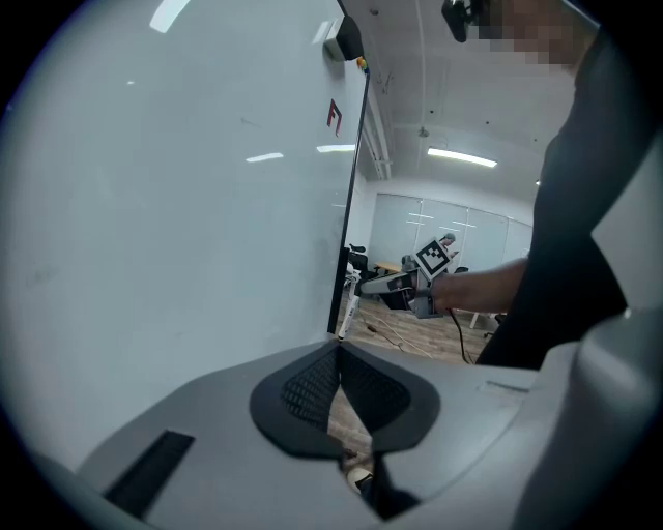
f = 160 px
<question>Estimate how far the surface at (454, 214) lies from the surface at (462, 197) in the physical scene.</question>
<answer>Roughly 0.47 meters.</answer>
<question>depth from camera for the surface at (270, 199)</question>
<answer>Roughly 0.15 meters.</answer>
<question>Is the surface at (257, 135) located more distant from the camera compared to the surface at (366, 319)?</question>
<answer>No.</answer>
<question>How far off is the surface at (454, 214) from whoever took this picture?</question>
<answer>Roughly 2.93 meters.</answer>
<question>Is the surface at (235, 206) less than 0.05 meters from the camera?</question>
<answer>No.</answer>
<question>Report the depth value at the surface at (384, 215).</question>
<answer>Roughly 3.46 meters.</answer>
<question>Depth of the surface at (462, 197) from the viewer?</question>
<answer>Roughly 2.78 meters.</answer>
